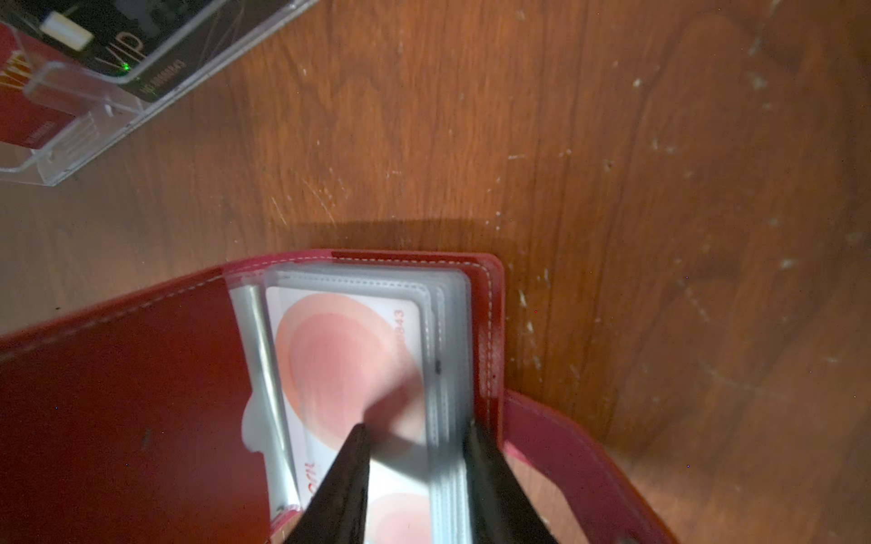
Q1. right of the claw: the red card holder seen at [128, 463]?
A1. no

